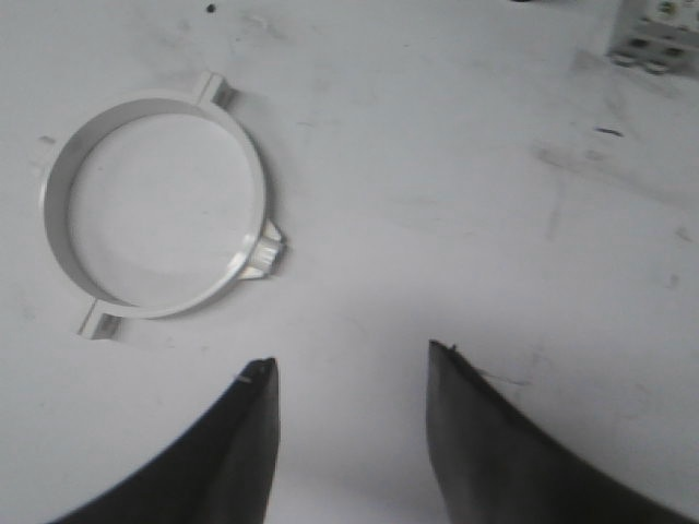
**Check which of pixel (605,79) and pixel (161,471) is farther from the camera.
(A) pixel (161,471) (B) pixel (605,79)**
(B) pixel (605,79)

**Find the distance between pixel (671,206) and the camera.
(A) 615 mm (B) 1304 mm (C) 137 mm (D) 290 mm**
(D) 290 mm

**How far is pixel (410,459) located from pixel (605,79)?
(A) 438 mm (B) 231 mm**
(B) 231 mm

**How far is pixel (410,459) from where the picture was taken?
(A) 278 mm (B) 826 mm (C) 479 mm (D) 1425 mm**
(A) 278 mm

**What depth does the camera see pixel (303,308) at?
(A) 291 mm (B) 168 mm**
(A) 291 mm

